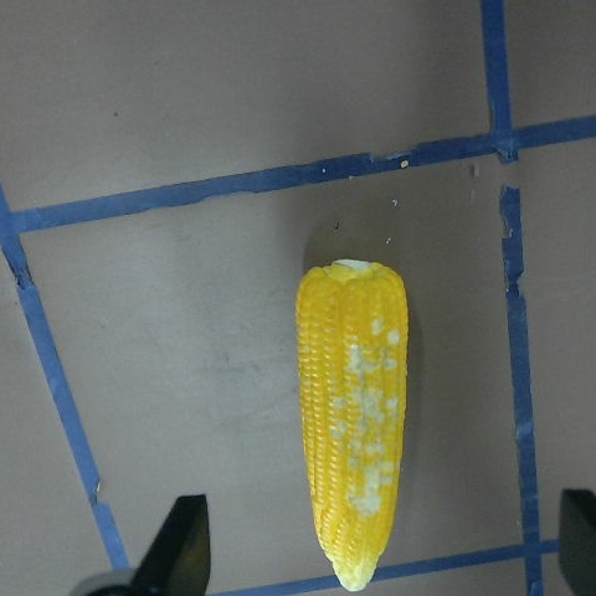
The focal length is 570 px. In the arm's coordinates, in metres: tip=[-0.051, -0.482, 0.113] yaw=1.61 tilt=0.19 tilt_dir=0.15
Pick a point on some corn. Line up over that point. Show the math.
Corn: pixel (353, 411)
Where the gripper would land: (361, 388)
Error right in the image ≈ -0.003 m
Error up in the image ≈ -0.010 m
Image right, in the arm's axes = (cos(yaw), sin(yaw)) = (cos(1.61), sin(1.61)) = (-0.039, 0.999)
Image up, in the arm's axes = (-sin(yaw), cos(yaw)) = (-0.999, -0.039)
Move = error right × image right + error up × image up = -0.003 × (-0.039, 0.999) + (-0.010) × (-0.999, -0.039) = (0.010, -0.003) m
Goal = tip + move = (-0.051, -0.482) + (0.010, -0.003) = (-0.041, -0.485) m
Distance to move = √(0.010² + (-0.003)²) = 0.010 m
Lined up already (within 0.02 m)? 0.010 < 0.02, so yes
